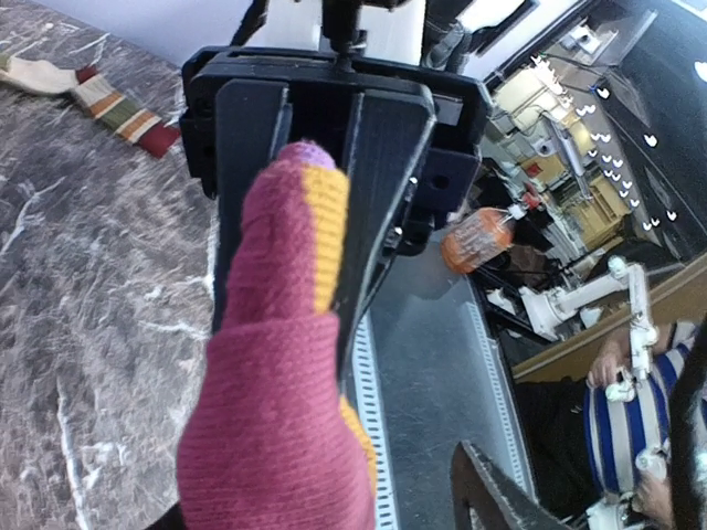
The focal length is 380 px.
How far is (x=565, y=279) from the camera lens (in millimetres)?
3932

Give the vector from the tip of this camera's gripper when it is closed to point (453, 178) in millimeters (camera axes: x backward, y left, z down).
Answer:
(-32, -35, -84)

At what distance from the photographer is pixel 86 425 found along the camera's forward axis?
0.784 ft

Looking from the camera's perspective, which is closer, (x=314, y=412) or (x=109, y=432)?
(x=314, y=412)

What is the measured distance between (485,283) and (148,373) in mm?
809

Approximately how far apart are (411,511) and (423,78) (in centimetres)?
46.3

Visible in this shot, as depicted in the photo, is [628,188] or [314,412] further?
[628,188]

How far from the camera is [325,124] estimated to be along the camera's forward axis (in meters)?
0.104

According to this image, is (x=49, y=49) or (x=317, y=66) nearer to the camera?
(x=317, y=66)

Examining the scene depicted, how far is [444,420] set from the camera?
53.5 centimetres

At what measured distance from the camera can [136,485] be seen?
0.240 meters

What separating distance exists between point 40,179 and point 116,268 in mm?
139

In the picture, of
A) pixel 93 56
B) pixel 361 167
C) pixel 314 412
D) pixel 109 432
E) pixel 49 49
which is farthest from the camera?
pixel 93 56

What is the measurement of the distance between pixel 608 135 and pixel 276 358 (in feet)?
17.617

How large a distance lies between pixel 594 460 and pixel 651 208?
4.467 meters

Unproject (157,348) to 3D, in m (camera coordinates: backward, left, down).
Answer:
(-0.321, 0.175, 0.076)

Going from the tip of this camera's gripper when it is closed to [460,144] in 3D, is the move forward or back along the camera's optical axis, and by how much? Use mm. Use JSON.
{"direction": "forward", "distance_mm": 25}

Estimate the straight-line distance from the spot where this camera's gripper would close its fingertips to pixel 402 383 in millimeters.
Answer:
447

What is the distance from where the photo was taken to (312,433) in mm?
61

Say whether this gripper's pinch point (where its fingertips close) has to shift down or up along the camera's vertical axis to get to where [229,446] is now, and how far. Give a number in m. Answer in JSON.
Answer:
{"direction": "up", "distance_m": 0.024}

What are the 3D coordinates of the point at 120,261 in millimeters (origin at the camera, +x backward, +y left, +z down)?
(-339, 226, -6)

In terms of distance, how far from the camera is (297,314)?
65mm

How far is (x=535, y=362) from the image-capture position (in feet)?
7.453

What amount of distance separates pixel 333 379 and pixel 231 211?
46 mm

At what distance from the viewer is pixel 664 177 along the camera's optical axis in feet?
10.515

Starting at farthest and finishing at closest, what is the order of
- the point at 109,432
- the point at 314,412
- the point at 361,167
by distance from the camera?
the point at 109,432, the point at 361,167, the point at 314,412

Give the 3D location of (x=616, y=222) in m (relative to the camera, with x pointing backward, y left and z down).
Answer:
(-3.963, -3.477, -0.563)
